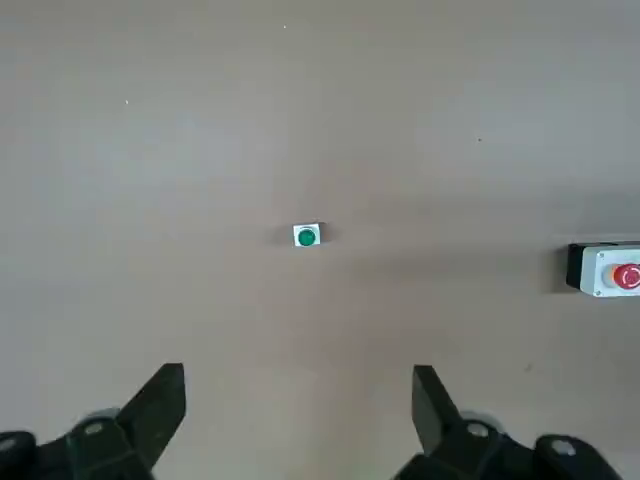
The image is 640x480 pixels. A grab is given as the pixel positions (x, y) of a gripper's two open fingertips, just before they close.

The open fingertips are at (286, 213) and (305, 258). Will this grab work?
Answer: Yes

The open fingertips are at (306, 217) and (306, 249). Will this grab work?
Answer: Yes

